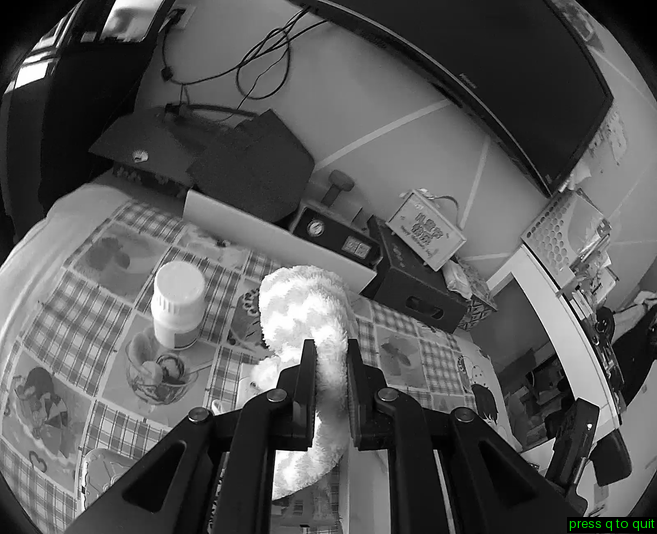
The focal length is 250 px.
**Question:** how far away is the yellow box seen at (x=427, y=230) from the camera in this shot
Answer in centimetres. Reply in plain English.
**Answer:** Approximately 63.6 centimetres.

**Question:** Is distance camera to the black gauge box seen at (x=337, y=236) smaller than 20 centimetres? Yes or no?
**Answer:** no

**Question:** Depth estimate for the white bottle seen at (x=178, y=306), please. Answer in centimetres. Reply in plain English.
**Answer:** It's about 18.8 centimetres away.

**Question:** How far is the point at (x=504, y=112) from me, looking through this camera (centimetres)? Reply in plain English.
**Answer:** It's 37.6 centimetres away.

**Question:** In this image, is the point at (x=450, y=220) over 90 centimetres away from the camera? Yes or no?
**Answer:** no

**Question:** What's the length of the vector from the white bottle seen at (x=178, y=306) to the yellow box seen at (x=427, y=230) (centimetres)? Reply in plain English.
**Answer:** Looks like 62.1 centimetres.

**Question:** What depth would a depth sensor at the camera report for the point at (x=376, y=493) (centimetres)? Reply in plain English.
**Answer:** Close to 23.3 centimetres.

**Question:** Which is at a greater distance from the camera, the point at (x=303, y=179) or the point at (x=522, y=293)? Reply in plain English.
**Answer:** Probably the point at (x=522, y=293).

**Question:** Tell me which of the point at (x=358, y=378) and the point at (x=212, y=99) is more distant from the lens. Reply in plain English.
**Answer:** It would be the point at (x=212, y=99).

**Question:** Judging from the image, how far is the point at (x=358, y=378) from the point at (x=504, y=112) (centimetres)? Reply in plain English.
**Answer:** ~65.8 centimetres

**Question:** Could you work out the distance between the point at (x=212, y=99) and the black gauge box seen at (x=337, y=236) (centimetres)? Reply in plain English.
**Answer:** roughly 52.4 centimetres

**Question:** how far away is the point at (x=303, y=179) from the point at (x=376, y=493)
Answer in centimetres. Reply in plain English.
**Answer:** Looks like 57.4 centimetres.

